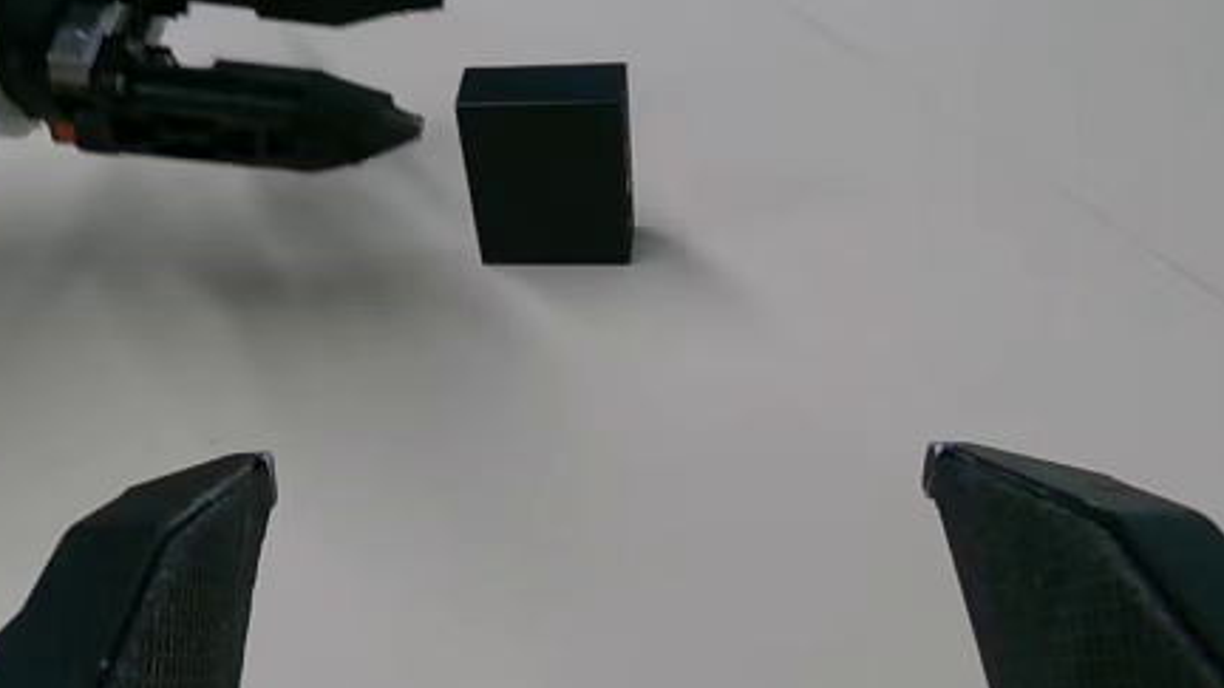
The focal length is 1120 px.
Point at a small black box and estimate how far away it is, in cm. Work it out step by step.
Location: (545, 131)
Edge pixels: (541, 66), (549, 261)
Apparent size = sqrt((549 - 541)^2 + (261 - 66)^2) = 195 px
Physical size: about 5.4 cm
Distance from the camera = focal length * physical size / apparent size = 1120 * 5.4 / 195 = 31.0 cm
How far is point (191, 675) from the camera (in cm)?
7.7
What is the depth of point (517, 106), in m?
0.291
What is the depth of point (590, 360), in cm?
28.4
